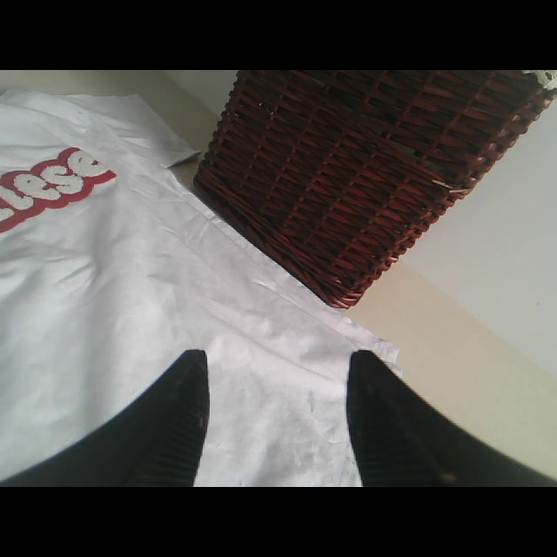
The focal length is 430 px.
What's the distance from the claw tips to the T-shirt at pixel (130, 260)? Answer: About 322 millimetres from the T-shirt at pixel (130, 260).
